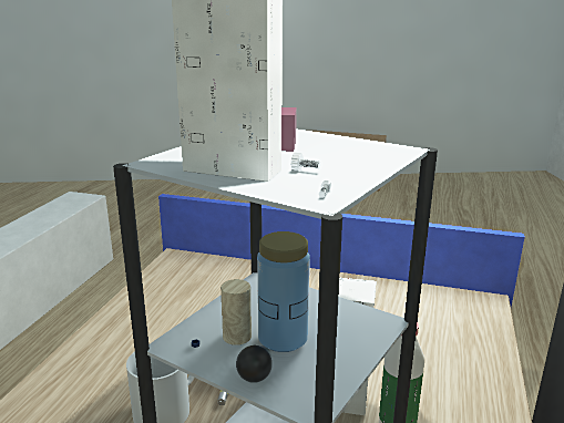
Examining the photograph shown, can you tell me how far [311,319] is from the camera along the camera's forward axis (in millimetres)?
719

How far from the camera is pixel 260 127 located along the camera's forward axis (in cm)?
50.6

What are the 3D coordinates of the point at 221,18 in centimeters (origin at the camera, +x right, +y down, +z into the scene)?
(-5.4, -17.0, 48.2)

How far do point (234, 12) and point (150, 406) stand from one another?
480 mm

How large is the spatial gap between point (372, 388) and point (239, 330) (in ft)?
1.277

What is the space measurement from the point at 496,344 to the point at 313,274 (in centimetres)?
44.1

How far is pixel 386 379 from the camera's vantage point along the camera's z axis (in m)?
0.819

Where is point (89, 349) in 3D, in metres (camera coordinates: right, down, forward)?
(-0.368, 0.263, 1.040)

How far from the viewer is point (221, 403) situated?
89.9 centimetres

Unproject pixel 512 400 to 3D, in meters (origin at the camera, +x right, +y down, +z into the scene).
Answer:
(0.386, 0.316, 0.920)

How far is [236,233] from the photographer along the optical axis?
4.502 ft

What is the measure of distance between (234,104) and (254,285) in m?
0.359

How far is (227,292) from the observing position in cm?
64.0

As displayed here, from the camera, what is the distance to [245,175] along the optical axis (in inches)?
20.85

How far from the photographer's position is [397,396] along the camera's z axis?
76.3 centimetres

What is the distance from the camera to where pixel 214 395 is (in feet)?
3.030
